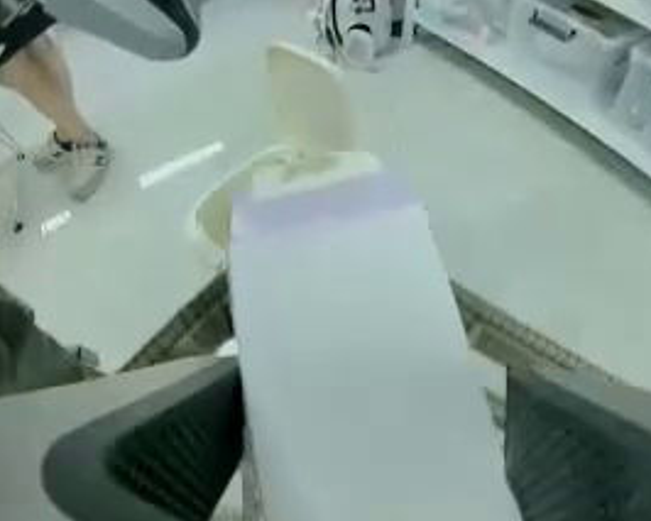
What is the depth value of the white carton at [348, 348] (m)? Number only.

0.099

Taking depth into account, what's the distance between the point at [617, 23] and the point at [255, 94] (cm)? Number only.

141.0

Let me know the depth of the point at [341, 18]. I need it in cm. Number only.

135.0

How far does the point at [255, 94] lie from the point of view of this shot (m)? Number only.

1.424

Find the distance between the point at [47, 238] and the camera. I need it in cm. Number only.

111.5

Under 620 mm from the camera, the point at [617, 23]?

No.

